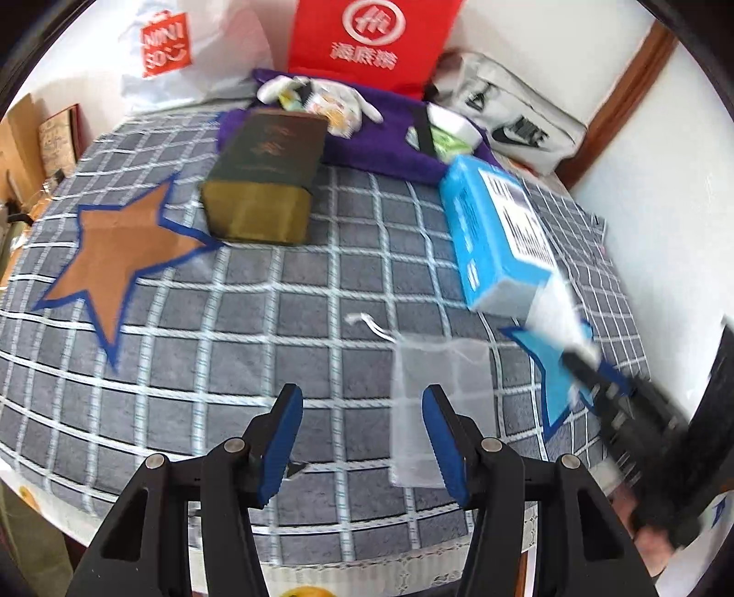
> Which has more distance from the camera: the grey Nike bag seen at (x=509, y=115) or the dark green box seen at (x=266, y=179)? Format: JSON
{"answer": "grey Nike bag"}
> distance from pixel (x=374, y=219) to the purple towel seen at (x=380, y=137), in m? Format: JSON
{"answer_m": 0.156}
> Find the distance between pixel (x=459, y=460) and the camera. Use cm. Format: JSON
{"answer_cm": 7.1}
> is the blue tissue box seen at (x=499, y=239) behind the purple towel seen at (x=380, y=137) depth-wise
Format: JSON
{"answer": false}
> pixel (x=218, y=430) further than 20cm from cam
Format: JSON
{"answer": false}
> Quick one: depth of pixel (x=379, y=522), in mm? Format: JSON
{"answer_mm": 141}
